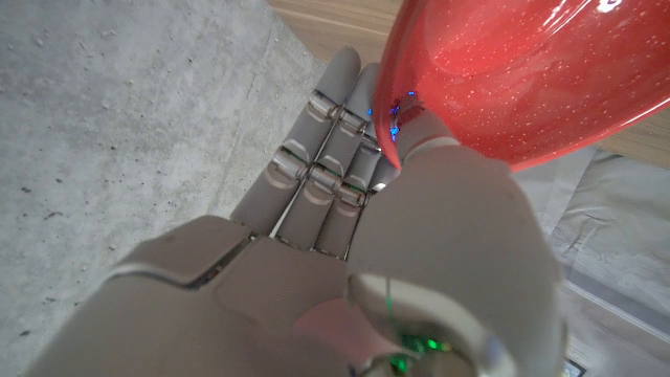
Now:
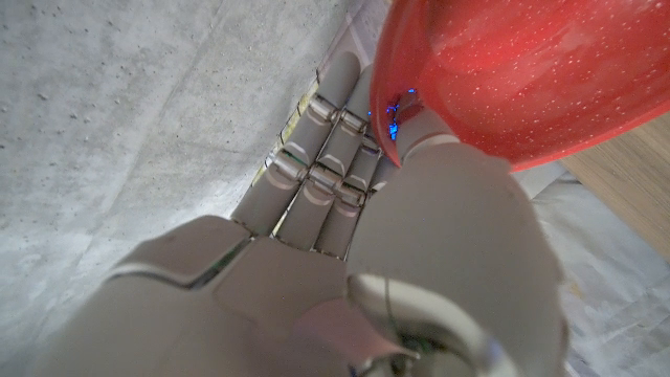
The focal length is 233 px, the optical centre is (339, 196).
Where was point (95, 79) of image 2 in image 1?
[150, 219]
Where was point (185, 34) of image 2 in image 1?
[214, 159]
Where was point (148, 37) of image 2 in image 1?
[186, 171]
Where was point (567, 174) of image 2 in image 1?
[601, 152]
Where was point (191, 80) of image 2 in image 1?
[222, 193]
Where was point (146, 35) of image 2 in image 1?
[185, 170]
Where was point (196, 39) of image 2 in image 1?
[222, 160]
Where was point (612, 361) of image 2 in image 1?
out of view
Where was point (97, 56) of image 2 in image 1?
[151, 200]
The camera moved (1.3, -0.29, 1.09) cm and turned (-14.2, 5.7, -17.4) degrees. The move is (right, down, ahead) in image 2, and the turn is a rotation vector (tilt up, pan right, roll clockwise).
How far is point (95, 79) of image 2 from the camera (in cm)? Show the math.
Match in image 1: (150, 219)
Lens distortion: small, but non-square pixels can throw off triangulation
Estimated depth ≈ 34.7 cm
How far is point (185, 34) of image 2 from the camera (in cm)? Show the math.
Match in image 1: (214, 159)
Lens distortion: small, but non-square pixels can throw off triangulation
Estimated depth ≈ 38.7 cm
